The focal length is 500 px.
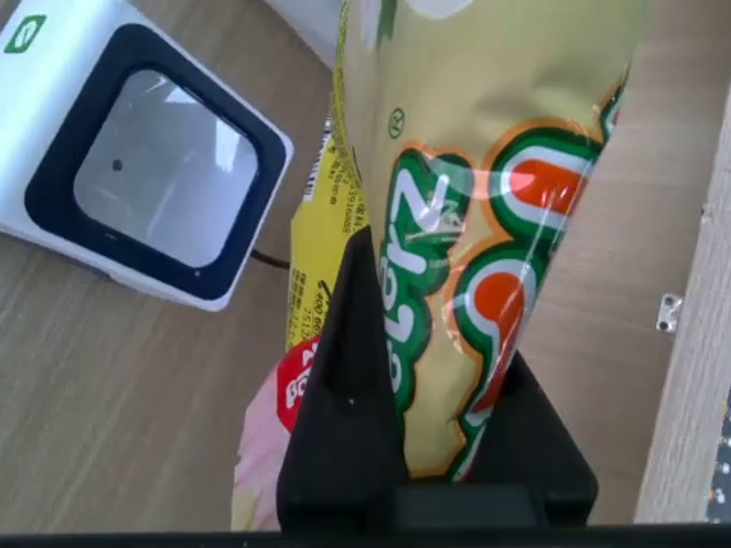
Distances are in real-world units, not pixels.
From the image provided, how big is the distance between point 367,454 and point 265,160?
18.4 centimetres

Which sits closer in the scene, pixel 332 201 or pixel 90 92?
pixel 332 201

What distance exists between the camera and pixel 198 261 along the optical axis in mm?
210

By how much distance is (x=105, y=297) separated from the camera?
234 millimetres

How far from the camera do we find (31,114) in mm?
159

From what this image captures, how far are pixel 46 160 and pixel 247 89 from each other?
5.48 inches

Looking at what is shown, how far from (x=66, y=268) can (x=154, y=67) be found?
98 millimetres

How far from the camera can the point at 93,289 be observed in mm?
229

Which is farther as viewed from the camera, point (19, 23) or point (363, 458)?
point (19, 23)

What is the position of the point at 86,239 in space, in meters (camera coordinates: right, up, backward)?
(-0.099, 0.012, -0.173)

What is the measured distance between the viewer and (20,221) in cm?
15.8

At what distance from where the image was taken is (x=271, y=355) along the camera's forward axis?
308 millimetres

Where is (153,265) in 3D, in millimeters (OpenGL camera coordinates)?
(-83, 3, -193)

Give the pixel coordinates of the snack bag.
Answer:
(480, 229)

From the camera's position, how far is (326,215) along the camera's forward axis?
0.126 metres

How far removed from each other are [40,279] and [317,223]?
0.151 m

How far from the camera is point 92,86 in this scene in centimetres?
16.9

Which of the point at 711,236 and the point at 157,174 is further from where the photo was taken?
the point at 711,236
